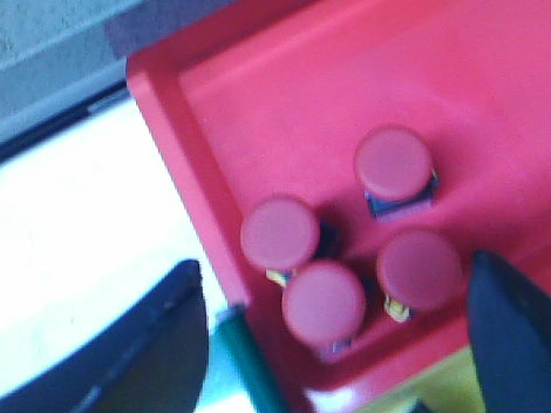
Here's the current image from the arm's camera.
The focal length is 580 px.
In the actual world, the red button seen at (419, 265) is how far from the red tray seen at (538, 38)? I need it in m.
About 0.185 m.
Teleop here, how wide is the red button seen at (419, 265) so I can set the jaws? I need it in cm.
About 3.5 cm.
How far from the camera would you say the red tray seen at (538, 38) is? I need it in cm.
About 36.6 cm.
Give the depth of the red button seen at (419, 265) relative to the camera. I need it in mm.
About 260 mm.
